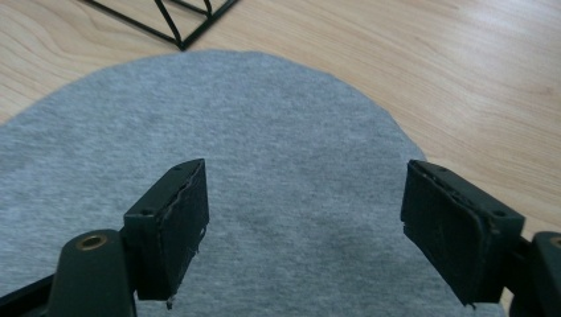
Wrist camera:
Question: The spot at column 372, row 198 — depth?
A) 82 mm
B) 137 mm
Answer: B

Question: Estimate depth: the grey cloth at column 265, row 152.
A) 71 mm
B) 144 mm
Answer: B

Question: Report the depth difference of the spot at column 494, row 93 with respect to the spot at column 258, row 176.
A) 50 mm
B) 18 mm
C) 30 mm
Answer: A

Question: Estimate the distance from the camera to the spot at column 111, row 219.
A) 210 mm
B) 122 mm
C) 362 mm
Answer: B

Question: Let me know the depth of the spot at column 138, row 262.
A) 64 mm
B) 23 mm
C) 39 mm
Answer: A

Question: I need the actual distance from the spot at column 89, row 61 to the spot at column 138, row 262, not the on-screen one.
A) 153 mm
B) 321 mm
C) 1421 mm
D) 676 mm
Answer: A

